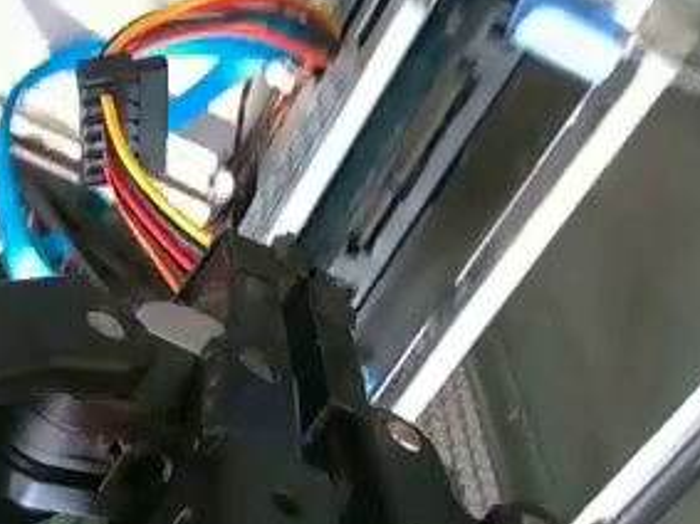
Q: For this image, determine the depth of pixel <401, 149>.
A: 7.0 inches.
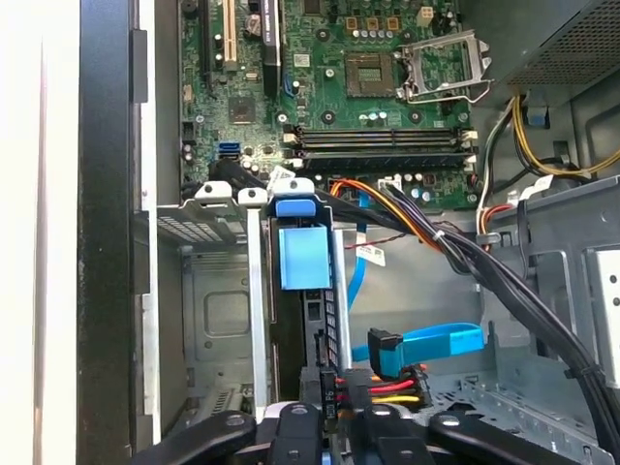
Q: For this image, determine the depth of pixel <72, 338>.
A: 11.6 inches.
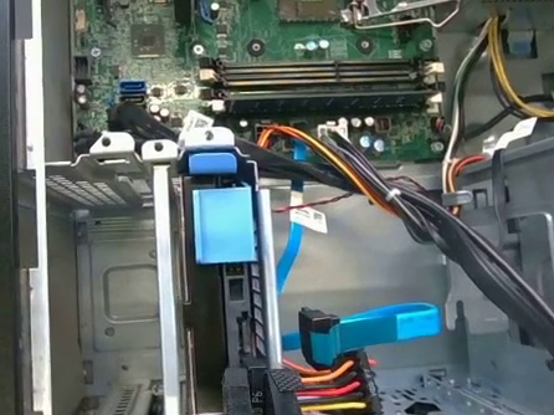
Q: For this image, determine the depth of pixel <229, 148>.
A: 6.9 inches.
